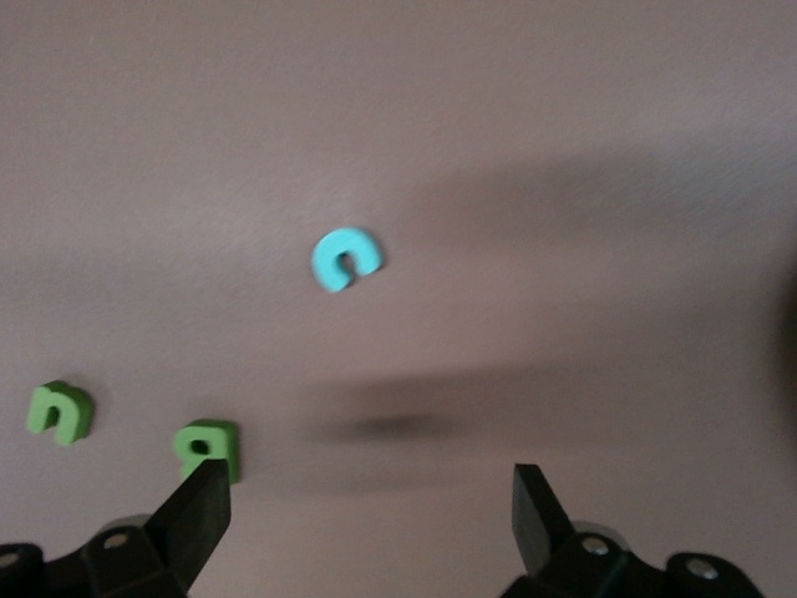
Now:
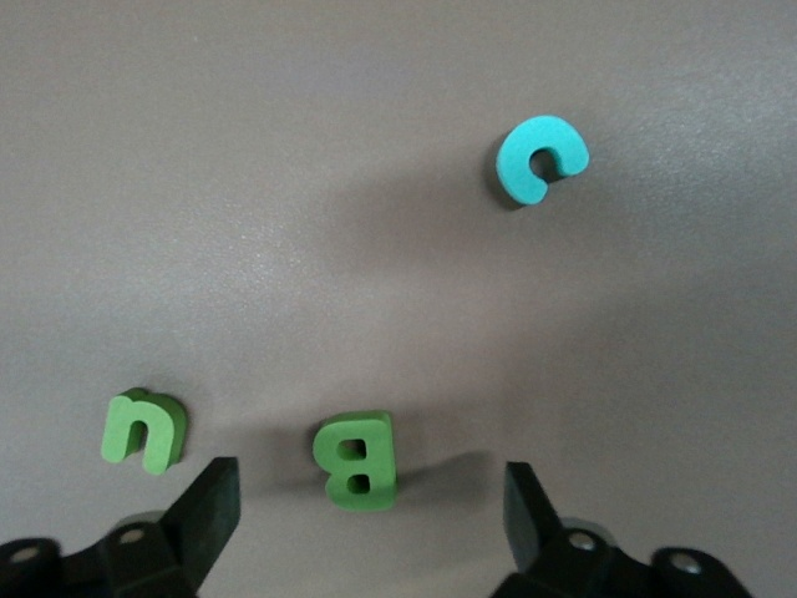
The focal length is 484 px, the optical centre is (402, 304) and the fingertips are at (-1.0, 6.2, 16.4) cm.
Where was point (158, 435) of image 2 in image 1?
[68, 418]
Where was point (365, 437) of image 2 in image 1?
[211, 439]
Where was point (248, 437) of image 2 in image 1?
[134, 426]
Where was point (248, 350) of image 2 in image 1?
[138, 365]
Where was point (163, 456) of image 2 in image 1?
[70, 433]
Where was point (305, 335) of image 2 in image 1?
[179, 359]
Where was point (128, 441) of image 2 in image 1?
[46, 420]
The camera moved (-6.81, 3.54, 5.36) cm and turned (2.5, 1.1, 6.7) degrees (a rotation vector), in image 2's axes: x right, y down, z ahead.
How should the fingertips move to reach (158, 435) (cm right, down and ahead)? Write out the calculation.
In image 1: (68, 418)
Lens distortion: small
Corrected for the turn = (68, 418) rotated by (-2.5, -1.1, -6.7) degrees = (67, 482)
Disparity in x = 67 - 158 = -91 px
Pixels from centre = 67 - 402 = -335 px
Depth = (focal length * move right - pixels from centre * move ahead) / disparity = (484 * (-6.81) - (-335) * 5.36) / (-91) = (-3296.04 - (-1795.6)) / (-91) = -1500.44 / (-91) = 16.5 cm
Right of the camera = (x - centre x) * depth / focal length = (158 - 402) * 16.5 / 484 = -8.3 cm
Down from the camera = (y - centre y) * depth / focal length = (435 - 304) * 16.5 / 484 = 4.5 cm
Offset = (right, down, depth) - fingertips = (-8.3, 4.5, 16.5) - (-1.0, 6.2, 16.4) = (-7.3, -1.7, 0.1) cm
Between the fingers? no
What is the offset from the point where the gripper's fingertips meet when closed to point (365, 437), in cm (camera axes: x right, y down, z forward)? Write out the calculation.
In image 1: (211, 439)
Lens distortion: small
Corrected for the turn = (211, 439) rotated by (-2.5, -1.1, -6.7) degrees = (216, 486)
Disparity in x = 216 - 365 = -149 px
Pixels from centre = 216 - 402 = -186 px
Depth = (focal length * move right - pixels from centre * move ahead) / disparity = (484 * (-6.81) - (-186) * 5.36) / (-149) = (-3296.04 - (-996.96)) / (-149) = -2299.08 / (-149) = 15.4 cm
Right of the camera = (x - centre x) * depth / focal length = (365 - 402) * 15.4 / 484 = -1.2 cm
Down from the camera = (y - centre y) * depth / focal length = (437 - 304) * 15.4 / 484 = 4.2 cm
Offset = (right, down, depth) - fingertips = (-1.2, 4.2, 15.4) - (-1.0, 6.2, 16.4) = (-0.2, -2.0, -1.0) cm
Between the fingers? no
